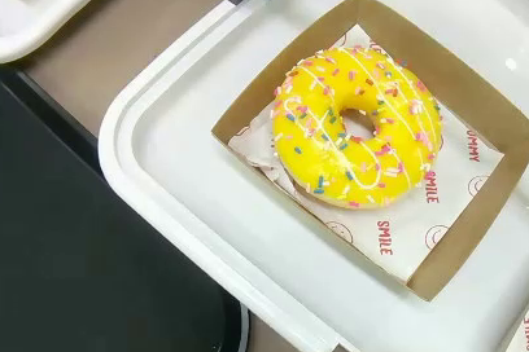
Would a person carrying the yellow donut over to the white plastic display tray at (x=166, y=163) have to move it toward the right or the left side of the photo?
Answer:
Left.
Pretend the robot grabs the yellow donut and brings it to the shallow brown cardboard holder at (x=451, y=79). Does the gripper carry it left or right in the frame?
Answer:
Right.
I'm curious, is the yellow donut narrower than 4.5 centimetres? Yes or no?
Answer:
No.
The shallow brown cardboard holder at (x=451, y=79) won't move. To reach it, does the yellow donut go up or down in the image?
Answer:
Up.
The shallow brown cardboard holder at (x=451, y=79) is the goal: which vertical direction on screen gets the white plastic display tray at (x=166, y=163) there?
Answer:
Up.
